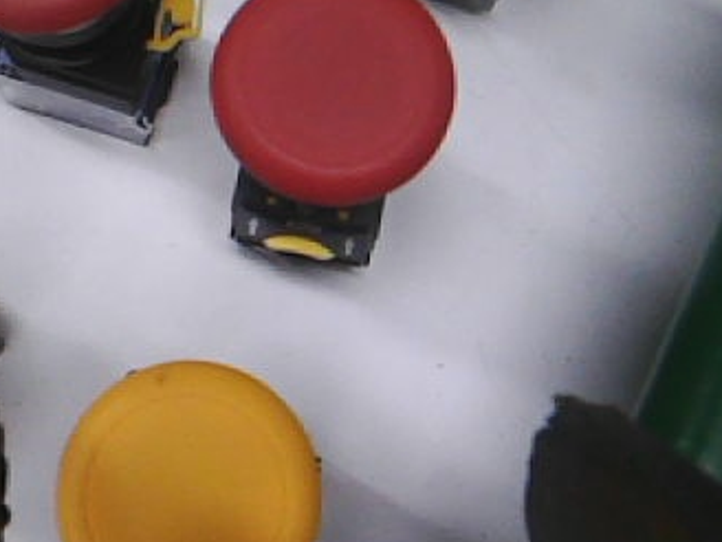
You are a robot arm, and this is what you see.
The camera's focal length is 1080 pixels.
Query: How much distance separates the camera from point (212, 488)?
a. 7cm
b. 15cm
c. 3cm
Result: b.
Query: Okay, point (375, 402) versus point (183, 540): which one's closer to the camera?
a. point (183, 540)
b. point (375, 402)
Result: a.
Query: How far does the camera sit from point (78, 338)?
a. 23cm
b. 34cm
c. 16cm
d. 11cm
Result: a.
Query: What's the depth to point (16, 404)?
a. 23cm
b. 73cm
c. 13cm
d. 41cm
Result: a.
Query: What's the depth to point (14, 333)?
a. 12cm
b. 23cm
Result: b.
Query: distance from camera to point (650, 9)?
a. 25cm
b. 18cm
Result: a.
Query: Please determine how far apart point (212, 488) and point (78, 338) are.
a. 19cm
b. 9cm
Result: b.
